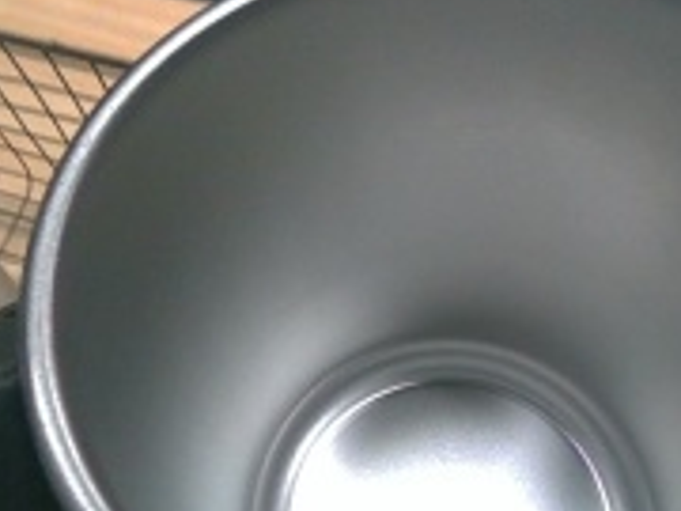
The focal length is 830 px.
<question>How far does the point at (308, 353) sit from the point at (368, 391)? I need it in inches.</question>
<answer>Close to 0.6 in.</answer>
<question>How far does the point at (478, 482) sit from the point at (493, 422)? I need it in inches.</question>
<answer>Close to 0.4 in.</answer>
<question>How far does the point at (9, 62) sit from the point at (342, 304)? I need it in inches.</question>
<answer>Close to 10.0 in.</answer>
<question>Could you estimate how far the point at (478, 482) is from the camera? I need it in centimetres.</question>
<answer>It's about 11.4 cm away.</answer>
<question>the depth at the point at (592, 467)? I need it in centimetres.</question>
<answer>It's roughly 11.2 cm from the lens.</answer>
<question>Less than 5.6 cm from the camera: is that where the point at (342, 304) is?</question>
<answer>No</answer>
